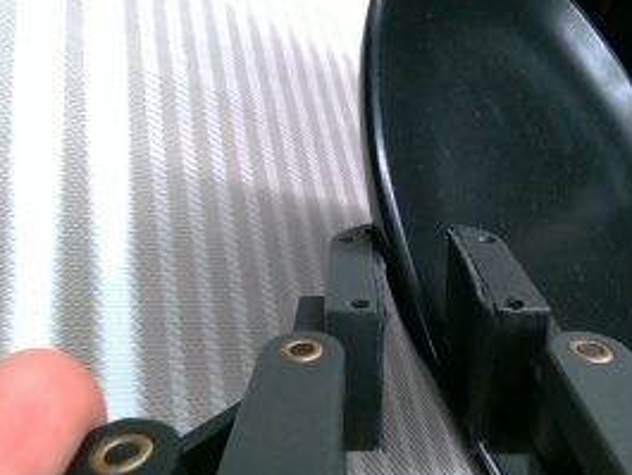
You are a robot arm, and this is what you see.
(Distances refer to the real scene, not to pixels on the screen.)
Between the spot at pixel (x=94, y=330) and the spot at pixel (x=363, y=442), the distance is 11.2 cm.
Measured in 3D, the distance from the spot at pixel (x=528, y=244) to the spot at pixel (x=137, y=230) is 13.7 cm.
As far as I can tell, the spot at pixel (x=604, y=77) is 22.2 cm from the camera.
